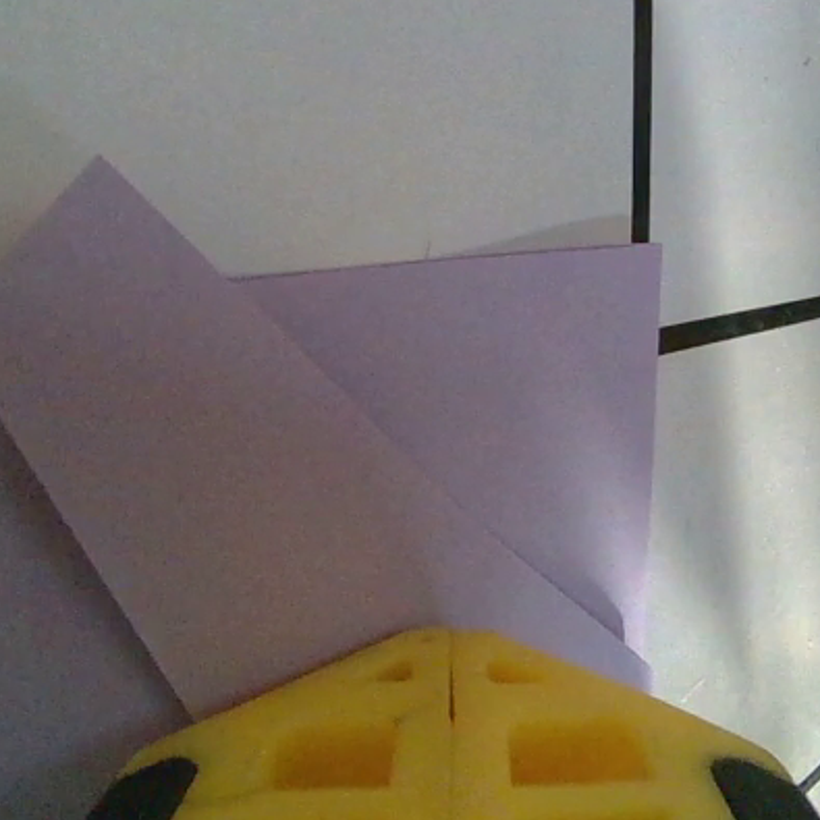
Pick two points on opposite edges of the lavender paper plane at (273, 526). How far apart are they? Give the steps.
Real size ≈ 2.9 cm
Opposite edges: (153, 655), (370, 423)
Apparent size = √((370 − 153)² + (655 − 423)²) = 318 px
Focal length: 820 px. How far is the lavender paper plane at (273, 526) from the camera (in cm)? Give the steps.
Distance = focal length × real size ÷ apparent size = 820 × 2.9 ÷ 318 = 7.5 cm
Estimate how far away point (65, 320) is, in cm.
6.4
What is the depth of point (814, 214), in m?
0.141
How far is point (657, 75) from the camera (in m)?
0.108
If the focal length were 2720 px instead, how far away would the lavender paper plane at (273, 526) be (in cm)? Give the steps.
Distance = focal length × real size ÷ apparent size = 2720 × 2.9 ÷ 318 = 24.8 cm
